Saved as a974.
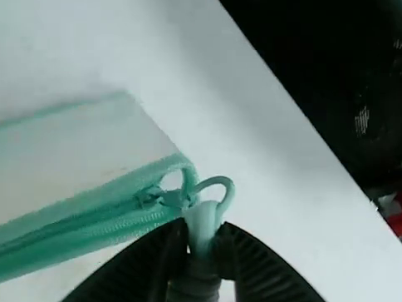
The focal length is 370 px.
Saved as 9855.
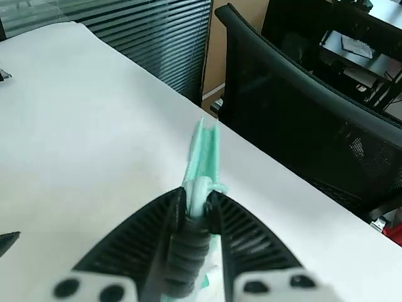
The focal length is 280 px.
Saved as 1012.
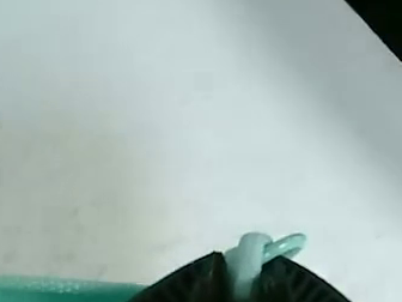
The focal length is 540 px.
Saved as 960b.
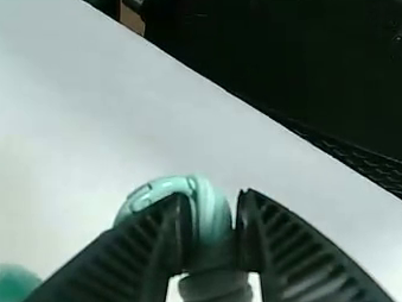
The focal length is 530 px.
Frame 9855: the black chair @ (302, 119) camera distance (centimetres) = 52.9
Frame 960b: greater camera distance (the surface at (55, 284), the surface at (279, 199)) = surface at (279, 199)
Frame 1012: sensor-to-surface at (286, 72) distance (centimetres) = 37.5
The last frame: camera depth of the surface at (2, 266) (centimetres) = 32.5
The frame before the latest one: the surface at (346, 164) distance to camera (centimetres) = 36.0
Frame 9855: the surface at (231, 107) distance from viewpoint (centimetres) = 67.6
